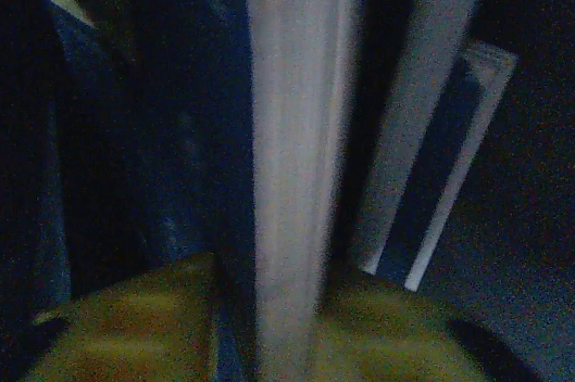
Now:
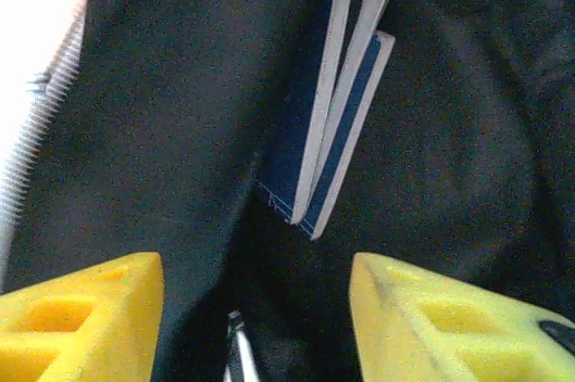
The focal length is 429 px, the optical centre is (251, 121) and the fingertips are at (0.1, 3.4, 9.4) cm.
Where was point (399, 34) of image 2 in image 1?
[528, 48]
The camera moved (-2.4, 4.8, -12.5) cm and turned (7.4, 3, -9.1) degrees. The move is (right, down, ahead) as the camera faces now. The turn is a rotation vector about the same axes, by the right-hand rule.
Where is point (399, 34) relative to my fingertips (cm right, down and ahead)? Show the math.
In image 1: (528, 48)
Lens distortion: small
With the camera's turn undone = (528, 48) rotated by (-7.4, -3, 9.1) degrees = (499, 146)
Disparity in y = 146 - 34 = 112 px
Pixels from centre = 146 - 121 = 25 px
Depth = (focal length * move down - pixels from centre * move ahead) / disparity = (429 * 4.8 - 25 * (-12.5)) / 112 = (2059.2 - (-312.5)) / 112 = 2371.7 / 112 = 21.2 cm
Right of the camera = (x - centre x) * depth / focal length = (399 - 251) * 21.2 / 429 = 7.3 cm
Down from the camera = (y - centre y) * depth / focal length = (34 - 121) * 21.2 / 429 = -4.3 cm
From the fingertips = (right, down, depth) - fingertips = (7.3, -4.3, 21.2) - (0.1, 3.4, 9.4) = (7.2, -7.7, 11.8) cm
Between the fingers? no
